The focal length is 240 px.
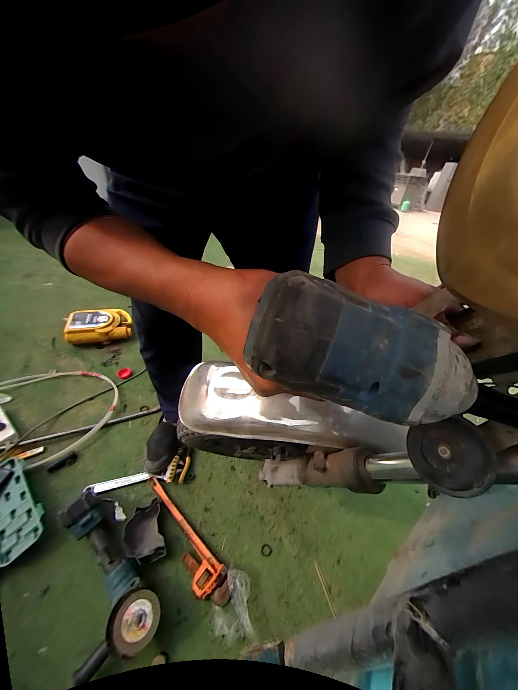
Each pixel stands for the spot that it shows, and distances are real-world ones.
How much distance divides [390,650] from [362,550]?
0.619 m

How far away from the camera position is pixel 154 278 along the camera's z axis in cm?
20.2

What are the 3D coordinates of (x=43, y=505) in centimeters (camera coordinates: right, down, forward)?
(-59.4, 44.1, 66.2)

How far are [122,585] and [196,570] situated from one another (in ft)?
0.553

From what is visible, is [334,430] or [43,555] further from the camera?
[43,555]

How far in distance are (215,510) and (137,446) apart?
35.2 centimetres

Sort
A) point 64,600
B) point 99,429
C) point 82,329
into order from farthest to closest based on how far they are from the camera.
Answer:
1. point 82,329
2. point 99,429
3. point 64,600

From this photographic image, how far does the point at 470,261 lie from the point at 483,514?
0.406 m

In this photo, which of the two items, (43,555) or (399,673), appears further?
(43,555)

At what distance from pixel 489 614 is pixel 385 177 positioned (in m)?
0.399

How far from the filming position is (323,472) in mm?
349

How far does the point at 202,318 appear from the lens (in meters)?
0.194

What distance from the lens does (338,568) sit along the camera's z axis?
2.153ft

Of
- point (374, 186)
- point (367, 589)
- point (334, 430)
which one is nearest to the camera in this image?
point (374, 186)

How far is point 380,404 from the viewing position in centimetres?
10.8

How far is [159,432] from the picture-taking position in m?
0.839

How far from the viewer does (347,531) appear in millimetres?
723

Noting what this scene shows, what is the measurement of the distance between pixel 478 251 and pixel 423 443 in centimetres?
16.2

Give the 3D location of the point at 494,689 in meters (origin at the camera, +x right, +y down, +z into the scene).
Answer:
(0.158, 0.231, 0.161)

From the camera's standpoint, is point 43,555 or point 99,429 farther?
point 99,429

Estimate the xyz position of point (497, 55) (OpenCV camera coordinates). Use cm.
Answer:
(39.7, -48.3, 40.0)

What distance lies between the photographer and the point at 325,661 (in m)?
0.263

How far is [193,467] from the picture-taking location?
0.808 m
